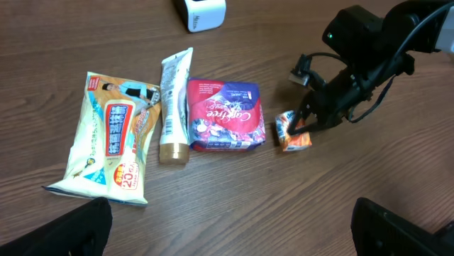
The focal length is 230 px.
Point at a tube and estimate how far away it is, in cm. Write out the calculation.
Position in the image: (174, 143)
Edge pixels: (161, 105), (186, 106)
Span in pixels = sqrt((186 - 161)**2 + (106 - 105)**2) = 25 px
Physical span ~ 4.0 cm
Distance from the camera = focal length * physical span / span in pixels = 230 * 4.0 / 25 = 36.8 cm
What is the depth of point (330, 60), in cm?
59.4
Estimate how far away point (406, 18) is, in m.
0.28
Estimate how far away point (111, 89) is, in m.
0.38
